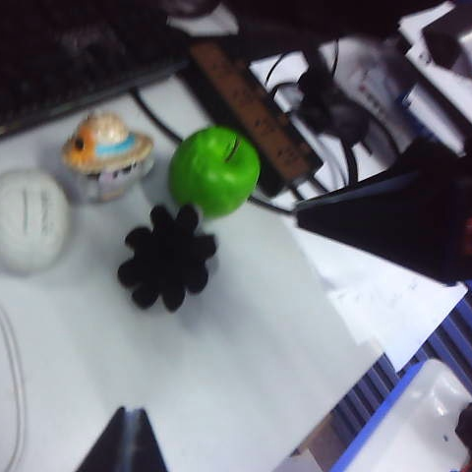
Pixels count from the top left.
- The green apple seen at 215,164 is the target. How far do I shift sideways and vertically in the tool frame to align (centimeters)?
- Move the gripper 4.1cm right and 4.9cm down.
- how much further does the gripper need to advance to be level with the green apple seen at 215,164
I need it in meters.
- 0.295m.
